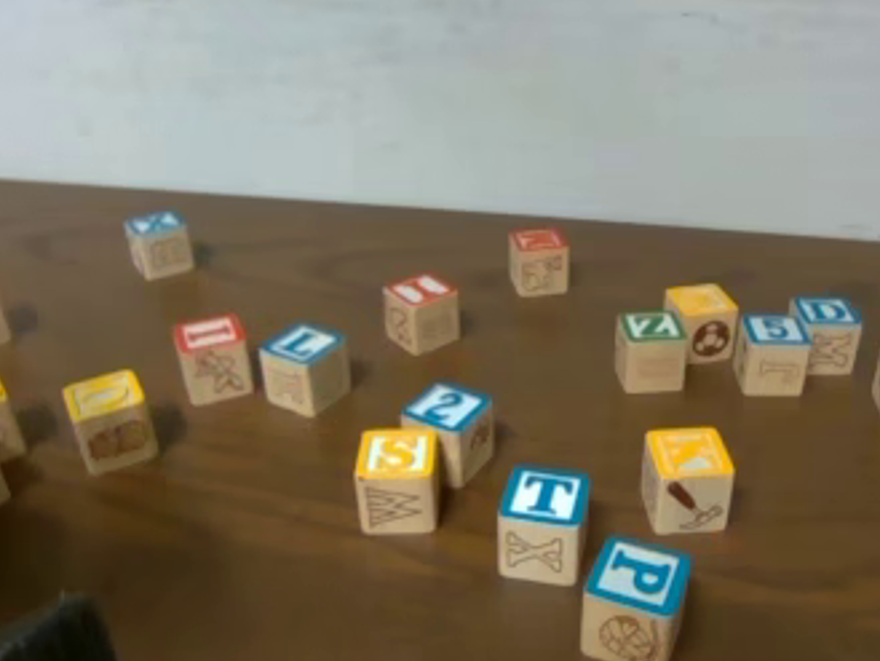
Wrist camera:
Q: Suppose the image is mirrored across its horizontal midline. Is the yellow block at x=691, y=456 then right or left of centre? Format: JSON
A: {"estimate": "right"}
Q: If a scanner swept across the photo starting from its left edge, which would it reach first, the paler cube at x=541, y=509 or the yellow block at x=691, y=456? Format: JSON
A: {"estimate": "the paler cube"}
